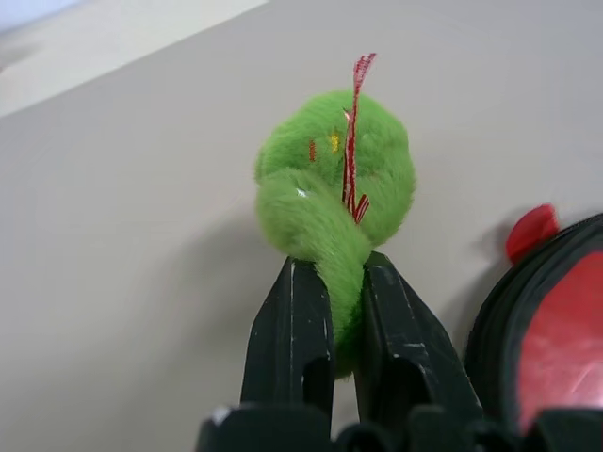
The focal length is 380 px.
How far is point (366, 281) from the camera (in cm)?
7.6
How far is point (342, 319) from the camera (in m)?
0.073
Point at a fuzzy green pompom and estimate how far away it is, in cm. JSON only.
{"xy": [306, 221], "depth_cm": 8.1}
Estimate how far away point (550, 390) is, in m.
0.118
